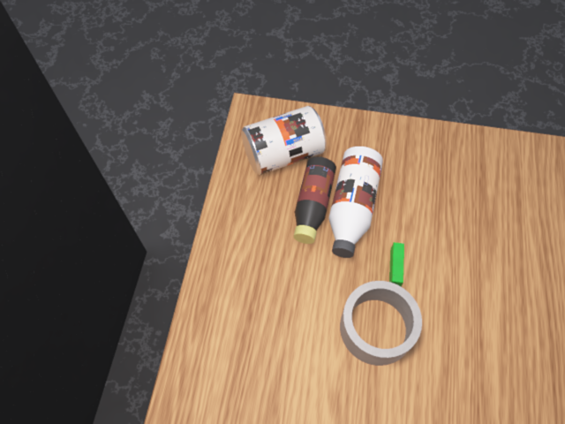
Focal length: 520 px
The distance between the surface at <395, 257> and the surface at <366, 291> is 75 millimetres.
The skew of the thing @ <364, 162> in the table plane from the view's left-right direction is 76 deg.
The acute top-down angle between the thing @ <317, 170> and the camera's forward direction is 14 deg.
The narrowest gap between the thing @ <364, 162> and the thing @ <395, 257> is 38 millimetres.
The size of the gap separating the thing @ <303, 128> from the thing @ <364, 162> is 28 millimetres.
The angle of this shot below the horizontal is 62 deg.
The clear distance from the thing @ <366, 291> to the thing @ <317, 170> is 91 millimetres.
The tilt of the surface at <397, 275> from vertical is 89 deg.
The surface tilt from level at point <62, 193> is 90 deg.
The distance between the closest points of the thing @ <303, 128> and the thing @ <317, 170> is 5 millimetres.
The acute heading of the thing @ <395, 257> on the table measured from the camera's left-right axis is 82 deg.
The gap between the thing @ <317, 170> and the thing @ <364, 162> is 6 millimetres.
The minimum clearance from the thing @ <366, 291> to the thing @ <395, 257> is 12 millimetres.
